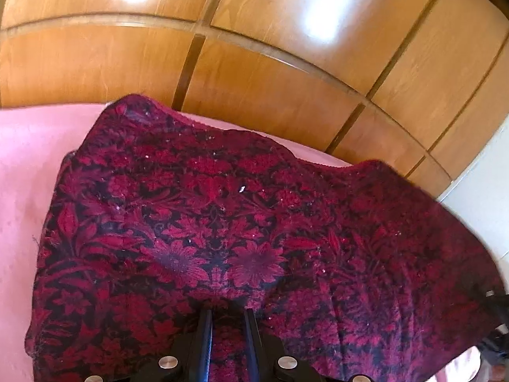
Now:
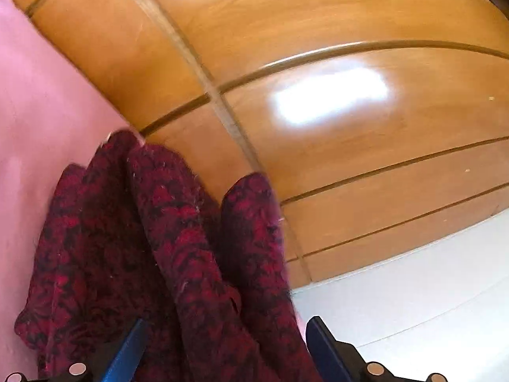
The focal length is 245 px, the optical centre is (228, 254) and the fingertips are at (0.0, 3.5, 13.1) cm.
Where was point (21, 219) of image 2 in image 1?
[21, 237]
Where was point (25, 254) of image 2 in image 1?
[29, 268]
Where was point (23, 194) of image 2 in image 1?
[21, 215]
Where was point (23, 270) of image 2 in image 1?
[27, 283]
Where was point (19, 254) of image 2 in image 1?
[22, 270]
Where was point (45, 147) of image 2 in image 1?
[39, 167]
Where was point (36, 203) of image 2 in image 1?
[36, 213]
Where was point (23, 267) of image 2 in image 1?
[27, 280]
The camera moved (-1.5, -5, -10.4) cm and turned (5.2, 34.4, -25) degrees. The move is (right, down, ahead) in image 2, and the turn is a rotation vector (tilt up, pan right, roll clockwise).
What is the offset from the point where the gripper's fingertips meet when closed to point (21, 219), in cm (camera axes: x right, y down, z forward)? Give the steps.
Match in image 1: (21, 237)
Lens distortion: too large to triangulate
Estimated depth ≈ 13.1 cm
Right of the camera ≈ -15.4 cm
Down from the camera ≈ -2.6 cm
From the fingertips = (right, down, depth) − fingertips = (-15.4, -2.6, 13.1) − (0.0, 3.5, 13.1) = (-15.4, -6.1, 0.0) cm
Is that point where the fingertips would close? no
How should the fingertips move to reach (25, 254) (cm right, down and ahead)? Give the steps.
Match in image 1: (29, 268)
Lens distortion: too large to triangulate
Estimated depth ≈ 12.9 cm
Right of the camera ≈ -14.4 cm
Down from the camera ≈ 0.0 cm
From the fingertips = (right, down, depth) − fingertips = (-14.4, 0.0, 12.9) − (0.0, 3.5, 13.1) = (-14.4, -3.5, -0.2) cm
Is that point where the fingertips would close? no
